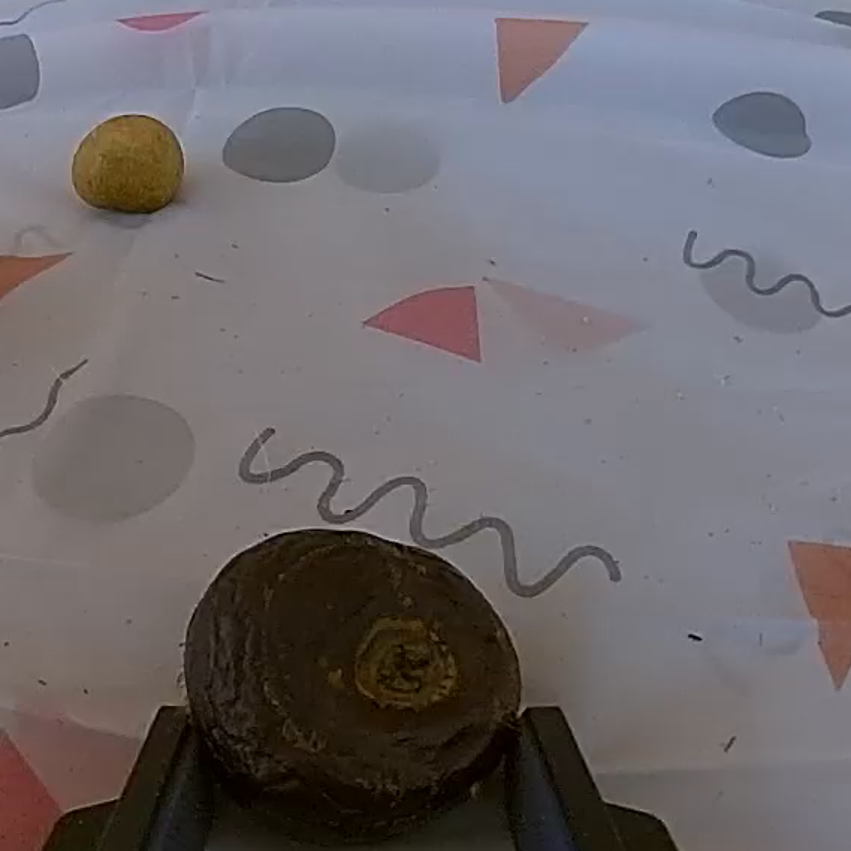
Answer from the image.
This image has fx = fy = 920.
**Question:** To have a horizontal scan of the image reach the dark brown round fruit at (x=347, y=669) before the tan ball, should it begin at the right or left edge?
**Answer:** right

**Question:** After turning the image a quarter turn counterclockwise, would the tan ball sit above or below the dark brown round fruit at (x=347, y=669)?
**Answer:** below

